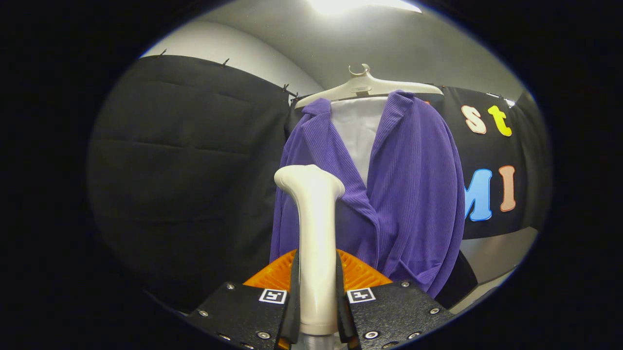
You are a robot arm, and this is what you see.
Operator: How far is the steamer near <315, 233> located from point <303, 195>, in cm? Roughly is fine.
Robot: roughly 5 cm
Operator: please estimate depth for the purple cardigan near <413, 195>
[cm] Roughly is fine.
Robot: About 20 cm from the camera.
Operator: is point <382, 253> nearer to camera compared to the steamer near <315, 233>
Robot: No
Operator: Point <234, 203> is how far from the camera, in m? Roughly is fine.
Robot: Depth: 0.71 m.
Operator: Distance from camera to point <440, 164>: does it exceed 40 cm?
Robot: No
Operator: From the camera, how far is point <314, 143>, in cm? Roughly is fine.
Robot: The depth is 27 cm.
